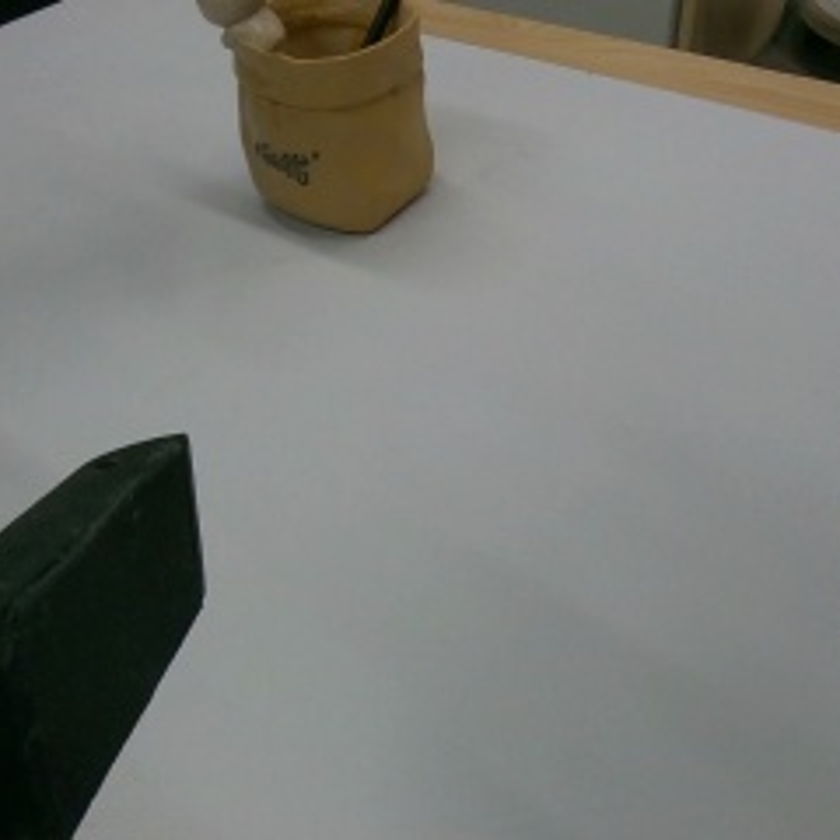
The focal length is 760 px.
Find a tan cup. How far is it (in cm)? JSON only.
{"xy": [337, 145], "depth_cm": 30.2}
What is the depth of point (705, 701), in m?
0.188
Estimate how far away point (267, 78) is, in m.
0.290
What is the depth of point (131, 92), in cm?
44.8
